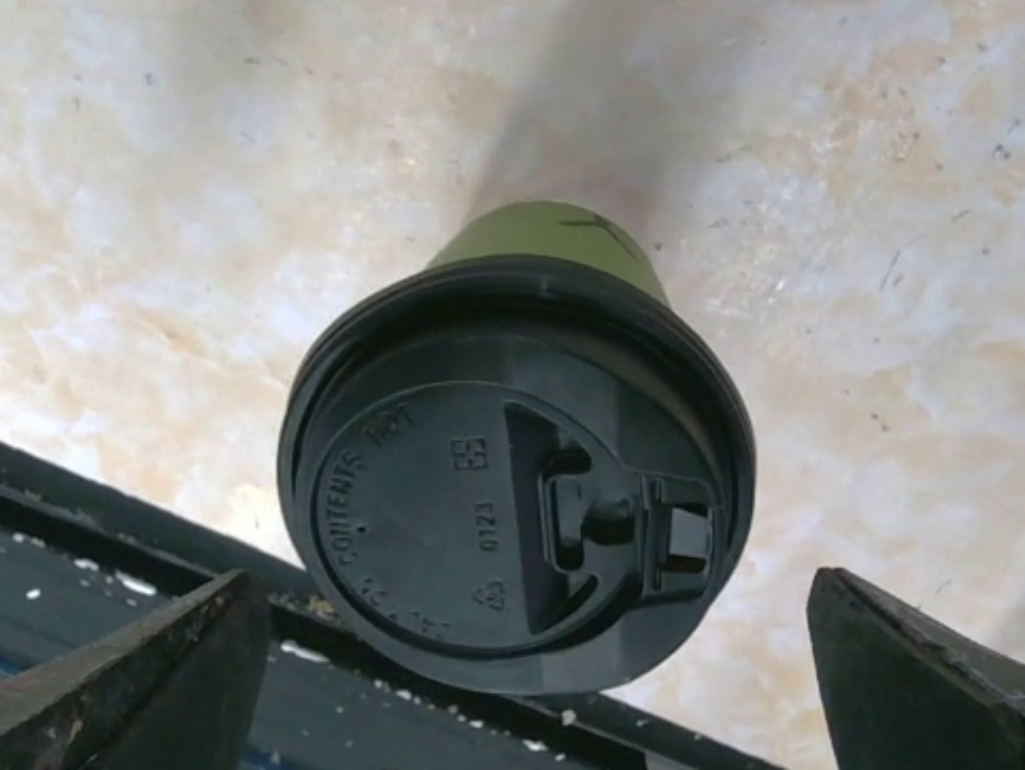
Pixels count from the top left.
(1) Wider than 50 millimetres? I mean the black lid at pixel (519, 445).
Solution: yes
